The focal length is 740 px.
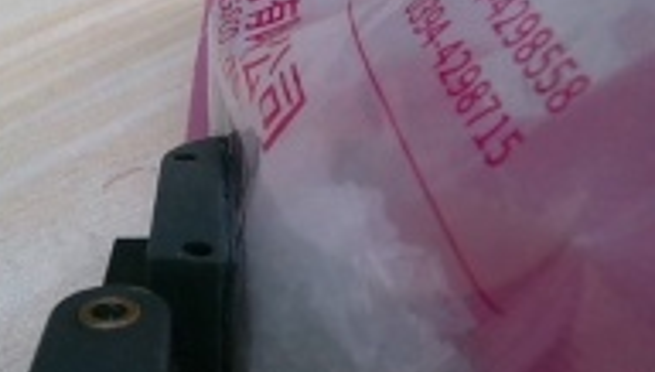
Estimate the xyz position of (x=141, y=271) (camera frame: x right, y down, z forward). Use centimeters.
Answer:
(-2.4, 1.1, 9.2)

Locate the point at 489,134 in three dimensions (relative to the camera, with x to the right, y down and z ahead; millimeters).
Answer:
(13, -4, 65)

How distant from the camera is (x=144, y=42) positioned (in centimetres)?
16.9

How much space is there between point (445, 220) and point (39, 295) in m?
0.084

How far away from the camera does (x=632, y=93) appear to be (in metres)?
0.059

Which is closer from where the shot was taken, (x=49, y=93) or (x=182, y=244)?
(x=182, y=244)

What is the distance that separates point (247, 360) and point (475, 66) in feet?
0.131

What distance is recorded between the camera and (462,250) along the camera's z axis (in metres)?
0.066

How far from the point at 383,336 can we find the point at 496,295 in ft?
0.039

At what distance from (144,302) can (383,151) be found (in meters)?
0.028

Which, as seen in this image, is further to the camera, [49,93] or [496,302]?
[49,93]

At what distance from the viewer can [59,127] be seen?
0.479ft

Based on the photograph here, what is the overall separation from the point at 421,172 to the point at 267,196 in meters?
0.021

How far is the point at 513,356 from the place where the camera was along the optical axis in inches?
2.47

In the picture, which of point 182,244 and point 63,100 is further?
point 63,100

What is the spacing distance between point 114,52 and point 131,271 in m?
0.086

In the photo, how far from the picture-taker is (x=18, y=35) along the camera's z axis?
15.8cm

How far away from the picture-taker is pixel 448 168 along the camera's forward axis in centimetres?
6.7

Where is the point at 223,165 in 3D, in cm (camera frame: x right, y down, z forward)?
(-1.4, -0.3, 9.9)

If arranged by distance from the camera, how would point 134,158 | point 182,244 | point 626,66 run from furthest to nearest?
point 134,158 > point 182,244 > point 626,66

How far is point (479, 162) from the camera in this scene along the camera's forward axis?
6.5 cm

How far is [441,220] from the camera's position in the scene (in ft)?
0.220

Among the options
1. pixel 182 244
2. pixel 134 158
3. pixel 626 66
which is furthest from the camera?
pixel 134 158
